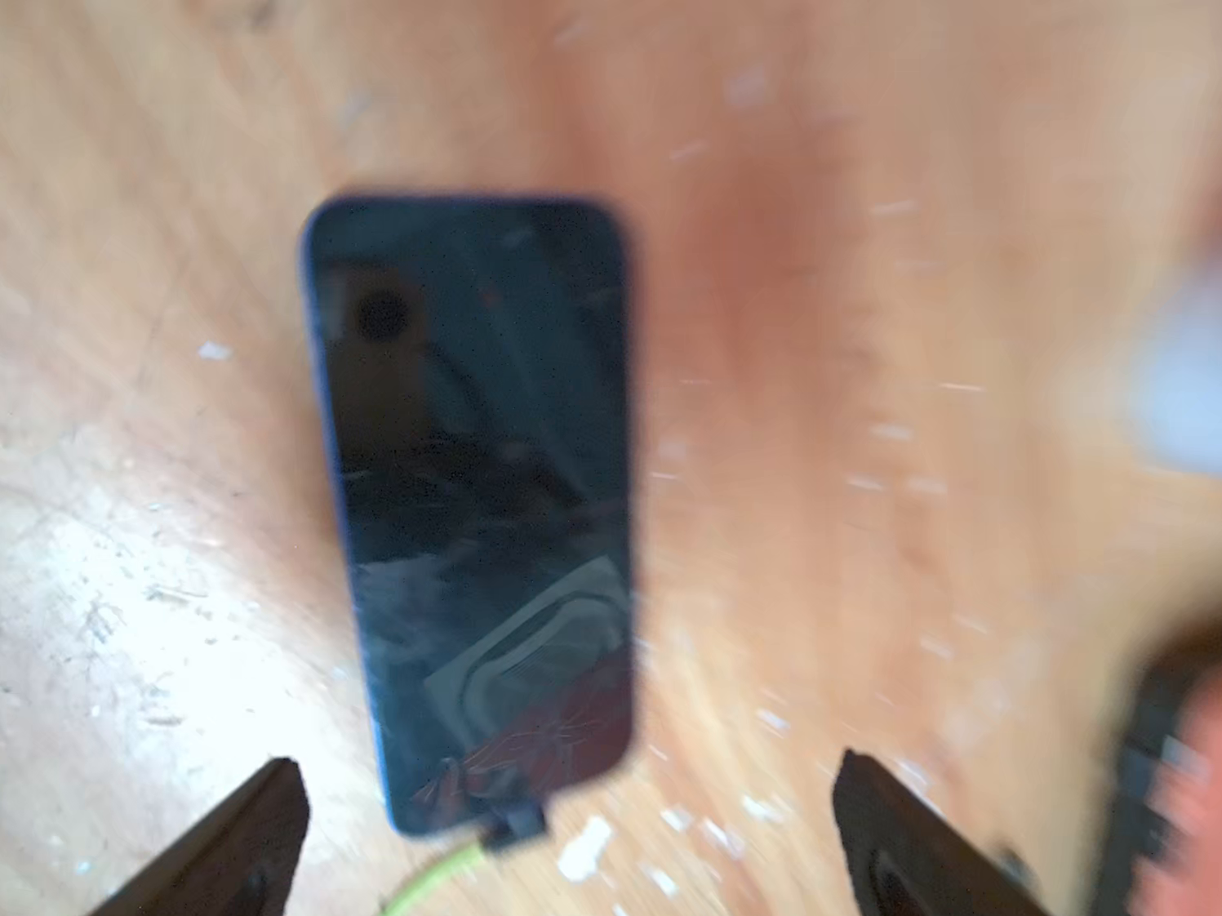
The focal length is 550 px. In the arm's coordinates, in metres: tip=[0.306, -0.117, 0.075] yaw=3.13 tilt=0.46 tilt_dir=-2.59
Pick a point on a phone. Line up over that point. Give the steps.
Phone: pixel (470, 297)
Where the gripper would land: (484, 632)
Error right in the picture ≈ 0.000 m
Error up in the picture ≈ 0.079 m
Picture right, in the arm's axes = (cos(yaw), sin(yaw)) = (cos(3.13), sin(3.13)) = (-1.000, 0.012)
Picture up, in the arm's axes = (-sin(yaw), cos(yaw)) = (-0.012, -1.000)
Move = error right × picture right + error up × picture up = 0.000 × (-1.000, 0.012) + 0.079 × (-0.012, -1.000) = (-0.001, -0.079) m
New position = tip + move = (0.306, -0.117) + (-0.001, -0.079) = (0.305, -0.196) m
Length of the move = √((-0.001)² + (-0.079)²) = 0.079 m
Lined up to begin with (within 0.02 m)? 0.079 ≥ 0.02, so no
